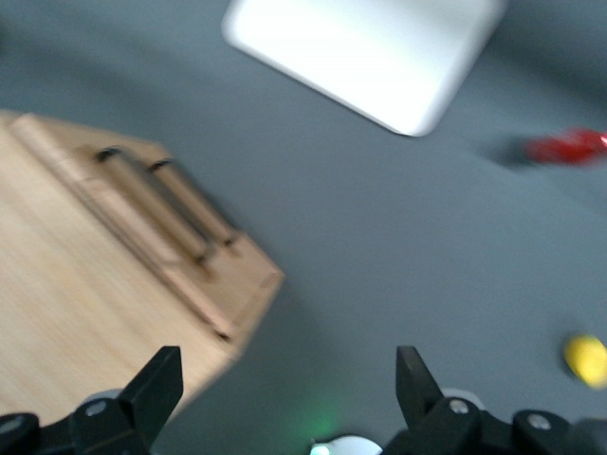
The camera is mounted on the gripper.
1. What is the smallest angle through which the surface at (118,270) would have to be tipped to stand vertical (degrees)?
88
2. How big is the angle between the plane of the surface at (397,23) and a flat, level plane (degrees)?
0
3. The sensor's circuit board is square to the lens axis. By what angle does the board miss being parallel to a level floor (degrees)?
9
